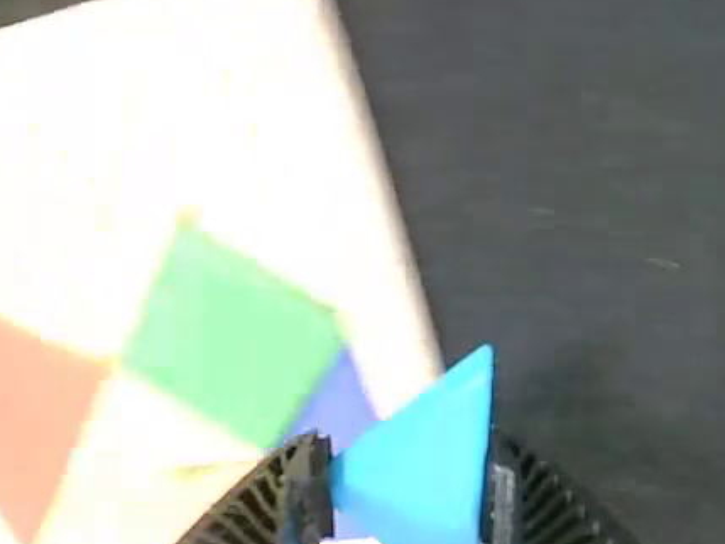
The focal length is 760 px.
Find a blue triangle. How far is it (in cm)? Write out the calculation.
Pixel: (421, 487)
Opposite edges: (333, 469), (488, 482)
Size in the image = sqrt((488 - 333)**2 + (482 - 469)**2) = 156 px
Actual size ~ 2.7 cm
Distance = focal length * actual size / size in the image = 760 * 2.7 / 156 = 13.2 cm
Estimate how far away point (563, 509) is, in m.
0.11
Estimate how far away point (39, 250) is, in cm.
14.7
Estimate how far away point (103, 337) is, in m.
0.15
